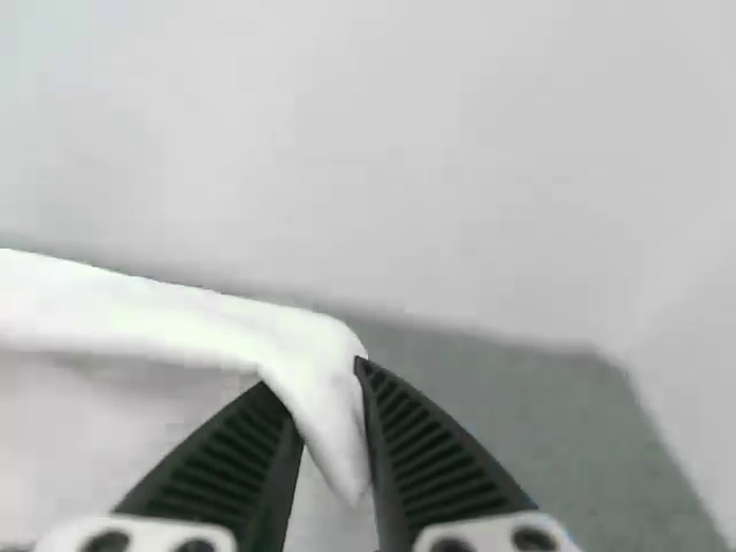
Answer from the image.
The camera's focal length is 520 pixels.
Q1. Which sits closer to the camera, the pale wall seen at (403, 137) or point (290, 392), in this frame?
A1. Point (290, 392)

